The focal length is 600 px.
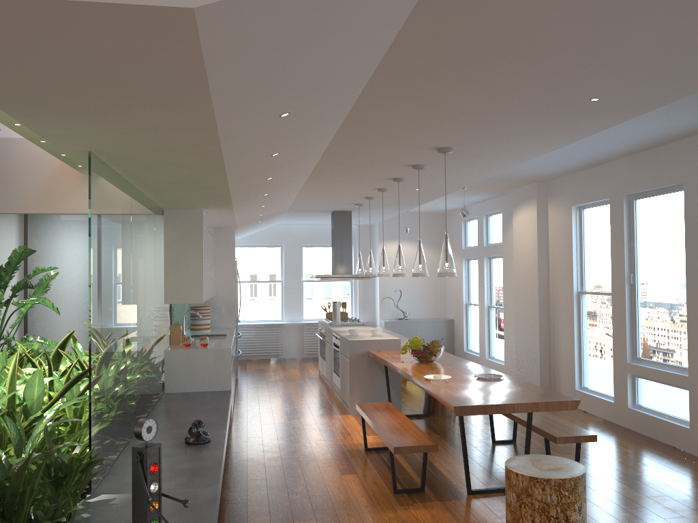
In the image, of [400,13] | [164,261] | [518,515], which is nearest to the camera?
[400,13]

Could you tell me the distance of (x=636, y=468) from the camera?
188 inches

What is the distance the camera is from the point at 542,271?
761 cm

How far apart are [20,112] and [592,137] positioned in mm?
4346

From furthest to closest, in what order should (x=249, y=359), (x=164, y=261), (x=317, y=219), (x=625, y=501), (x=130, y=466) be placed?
(x=249, y=359)
(x=317, y=219)
(x=164, y=261)
(x=625, y=501)
(x=130, y=466)

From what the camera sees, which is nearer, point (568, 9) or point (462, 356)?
point (568, 9)

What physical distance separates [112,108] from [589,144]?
14.0ft

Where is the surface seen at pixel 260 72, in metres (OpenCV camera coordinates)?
(-0.34, -0.72, 2.30)

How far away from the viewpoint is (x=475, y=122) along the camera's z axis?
3.85m

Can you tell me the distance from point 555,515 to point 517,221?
5.29 metres

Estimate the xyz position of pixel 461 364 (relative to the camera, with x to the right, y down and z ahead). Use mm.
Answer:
(1062, 972, 5692)

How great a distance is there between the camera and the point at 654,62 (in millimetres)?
2798

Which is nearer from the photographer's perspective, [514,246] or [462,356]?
[514,246]

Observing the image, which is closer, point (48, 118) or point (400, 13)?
point (400, 13)

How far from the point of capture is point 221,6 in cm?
164

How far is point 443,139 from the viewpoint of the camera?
14.3ft

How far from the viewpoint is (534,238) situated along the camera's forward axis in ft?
25.3

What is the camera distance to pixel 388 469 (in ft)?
15.9

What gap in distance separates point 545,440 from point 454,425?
5.85 ft

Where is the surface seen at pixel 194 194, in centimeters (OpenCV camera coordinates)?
(-132, -58, 518)

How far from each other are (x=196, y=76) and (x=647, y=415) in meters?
5.36

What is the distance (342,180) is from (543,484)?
12.0 feet

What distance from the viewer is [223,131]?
9.82 feet
